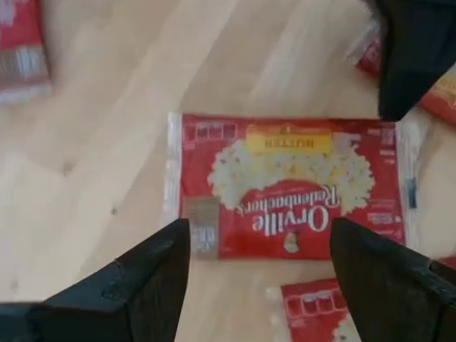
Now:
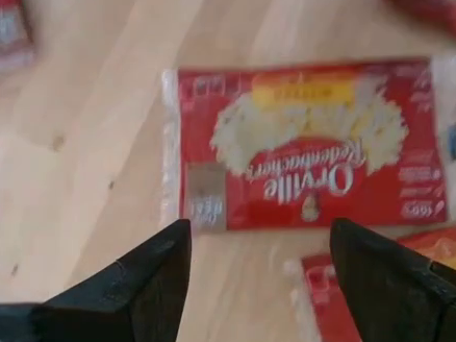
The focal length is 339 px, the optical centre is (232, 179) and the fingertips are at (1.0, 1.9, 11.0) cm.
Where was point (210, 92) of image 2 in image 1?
[210, 135]
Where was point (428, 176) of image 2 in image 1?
[390, 221]
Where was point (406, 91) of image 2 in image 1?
[375, 148]
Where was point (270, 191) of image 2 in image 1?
[257, 225]
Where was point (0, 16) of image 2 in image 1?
[24, 51]
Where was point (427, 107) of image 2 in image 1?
[391, 163]
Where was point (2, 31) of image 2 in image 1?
[25, 65]
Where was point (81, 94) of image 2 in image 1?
[92, 127]
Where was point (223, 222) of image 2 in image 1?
[214, 250]
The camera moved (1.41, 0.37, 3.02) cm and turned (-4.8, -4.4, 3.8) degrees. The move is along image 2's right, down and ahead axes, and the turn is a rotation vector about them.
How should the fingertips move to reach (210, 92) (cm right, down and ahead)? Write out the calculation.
Same point in image 1: (210, 135)
Lens distortion: small
With the camera's turn undone = (210, 135) rotated by (4.8, 4.4, -3.8) degrees = (232, 107)
Parallax in x = 232 − 210 = 22 px
Pixels from centre = 232 − 232 = 0 px
Depth = (focal length × move right − pixels from centre × move ahead) ÷ parallax = (339 × 1.41 − 0 × 3.02) ÷ 22 = (477.99 − 0) ÷ 22 = 477.99 ÷ 22 = 21.7 cm
Right of the camera = (x − centre x) × depth ÷ focal length = (210 − 232) × 21.7 ÷ 339 = -1.4 cm
Down from the camera = (y − centre y) × depth ÷ focal length = (92 − 179) × 21.7 ÷ 339 = -5.6 cm
Offset = (right, down, depth) − fingertips = (-1.4, -5.6, 21.7) − (1.0, 1.9, 11.0) = (-2.4, -7.5, 10.7) cm
Between the fingers? no
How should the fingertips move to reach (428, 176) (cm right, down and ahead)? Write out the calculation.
Same point in image 1: (390, 221)
Lens distortion: small
With the camera's turn undone = (390, 221) rotated by (4.8, 4.4, -3.8) degrees = (424, 182)
Parallax in y = 182 − 176 = 6 px, too small to triangulate
Estimated depth ≈ 20.3 cm
Right of the camera ≈ 11.9 cm
Down from the camera ≈ -0.2 cm
Offset = (right, down, depth) − fingertips = (11.9, -0.2, 20.3) − (1.0, 1.9, 11.0) = (10.9, -2.1, 9.3) cm
Between the fingers? no
